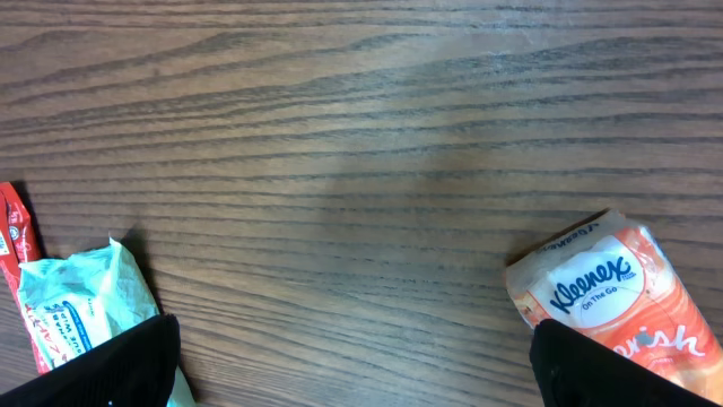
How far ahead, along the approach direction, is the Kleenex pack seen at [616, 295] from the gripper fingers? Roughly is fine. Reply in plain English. Still 3 cm.
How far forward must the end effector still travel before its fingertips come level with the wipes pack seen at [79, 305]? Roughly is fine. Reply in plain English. The wipes pack seen at [79, 305] is 8 cm ahead.
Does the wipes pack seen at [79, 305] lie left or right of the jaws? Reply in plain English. Left, I think.
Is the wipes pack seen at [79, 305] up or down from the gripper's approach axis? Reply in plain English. To aim directly at the wipes pack seen at [79, 305], the end effector must shift, in its own frame, down.
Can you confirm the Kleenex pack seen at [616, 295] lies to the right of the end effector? yep
